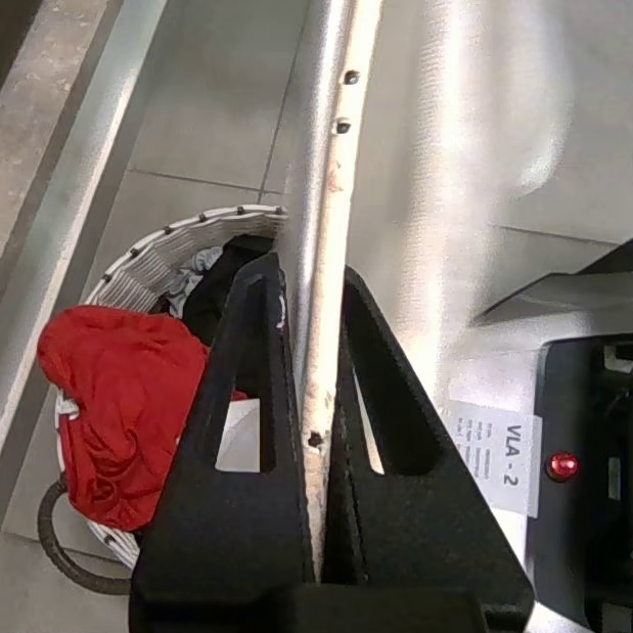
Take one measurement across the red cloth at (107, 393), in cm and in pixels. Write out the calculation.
Physical size ≈ 18.7 cm
Opposite edges: (71, 504), (135, 312)
Apparent size = √((135 − 71)² + (504 − 312)²) = 202 px
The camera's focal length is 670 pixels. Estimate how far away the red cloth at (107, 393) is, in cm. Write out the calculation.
Depth = focal length × physical size ÷ apparent size = 670 × 18.7 ÷ 202 = 62.0 cm
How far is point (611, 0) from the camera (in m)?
1.263
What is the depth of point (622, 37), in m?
1.225
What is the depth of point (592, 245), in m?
1.060
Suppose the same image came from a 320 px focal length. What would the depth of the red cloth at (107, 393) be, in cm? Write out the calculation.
Depth = focal length × physical size ÷ apparent size = 320 × 18.7 ÷ 202 = 29.6 cm
